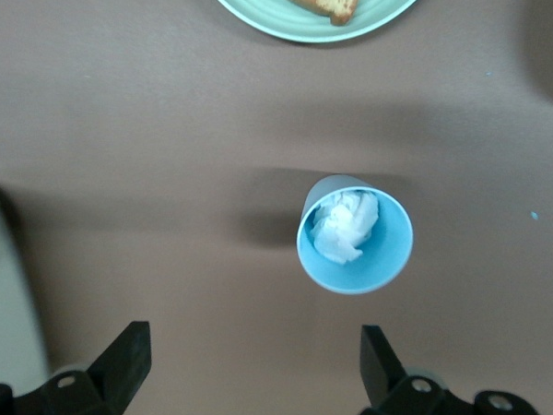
(1) camera to the cup at pixel column 354, row 234 distance pls
(in cm)
Solution: approximately 27.7 cm
(2) camera to the spot at pixel column 22, row 403 distance pls
(in cm)
Solution: approximately 10.4 cm
(3) camera to the spot at pixel column 418, row 171 distance pls
(in cm)
Solution: approximately 30.6 cm
(4) camera to the spot at pixel column 71, row 236 distance pls
(in cm)
Solution: approximately 33.1 cm
(5) camera to the spot at pixel column 17, row 293 distance pls
(in cm)
Solution: approximately 31.8 cm
(6) camera to the spot at pixel column 367, row 111 distance pls
(in cm)
Solution: approximately 29.2 cm
